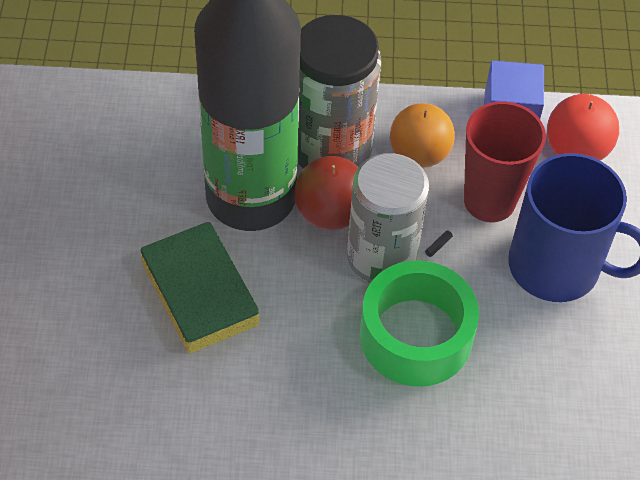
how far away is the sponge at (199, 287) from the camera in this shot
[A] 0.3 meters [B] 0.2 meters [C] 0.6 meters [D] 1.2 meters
D
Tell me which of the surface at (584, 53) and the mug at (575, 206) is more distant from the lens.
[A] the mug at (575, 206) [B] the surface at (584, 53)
B
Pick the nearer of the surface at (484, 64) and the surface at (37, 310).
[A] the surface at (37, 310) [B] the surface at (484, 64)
A
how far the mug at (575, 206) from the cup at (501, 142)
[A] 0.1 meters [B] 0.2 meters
A
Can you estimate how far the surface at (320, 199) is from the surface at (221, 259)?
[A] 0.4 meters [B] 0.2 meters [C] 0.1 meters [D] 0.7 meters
C
